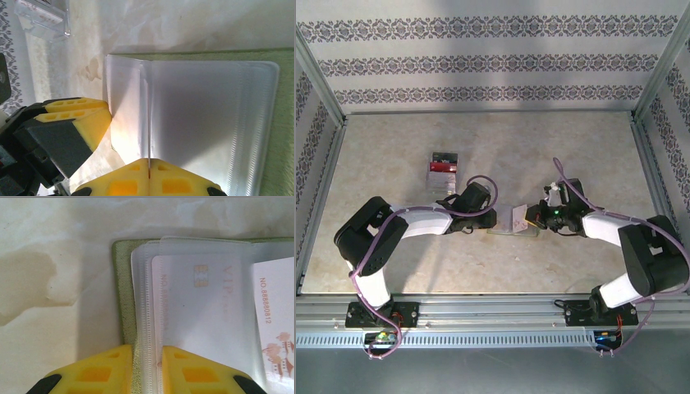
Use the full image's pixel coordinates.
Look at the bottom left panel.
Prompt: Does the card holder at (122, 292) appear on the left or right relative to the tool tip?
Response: left

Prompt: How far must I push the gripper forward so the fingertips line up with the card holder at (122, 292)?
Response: 1.3 centimetres

